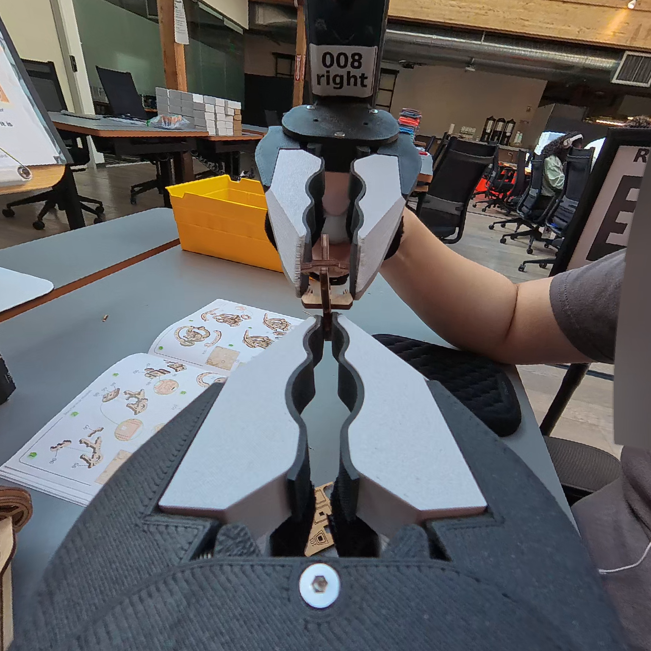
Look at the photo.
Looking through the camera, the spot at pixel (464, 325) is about 39.7 cm away.
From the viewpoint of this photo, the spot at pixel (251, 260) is 59.9 cm away.
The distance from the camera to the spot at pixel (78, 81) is 435.4 cm.
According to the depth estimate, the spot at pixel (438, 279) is 37.1 cm from the camera.
